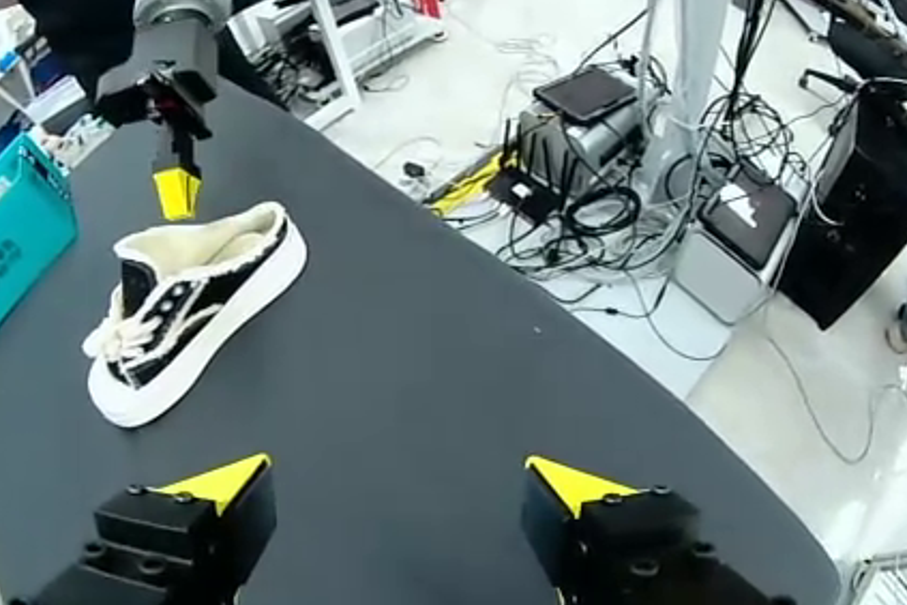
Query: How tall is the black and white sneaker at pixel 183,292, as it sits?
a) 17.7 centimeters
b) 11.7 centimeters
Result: b
